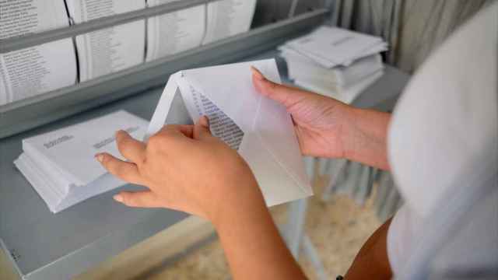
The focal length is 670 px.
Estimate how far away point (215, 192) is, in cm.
67.3
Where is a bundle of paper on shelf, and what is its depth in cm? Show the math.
Location: (75, 159)
Endpoints: (33, 185), (143, 120)
Span in the image = √((143 - 33)² + (185 - 120)²) = 128 px
Physical span ≈ 17.0 cm
Depth = focal length · physical span / span in the image = 670 · 17.0 / 128 = 89.0 cm
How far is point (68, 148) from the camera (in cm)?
91.6
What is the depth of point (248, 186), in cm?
67.8
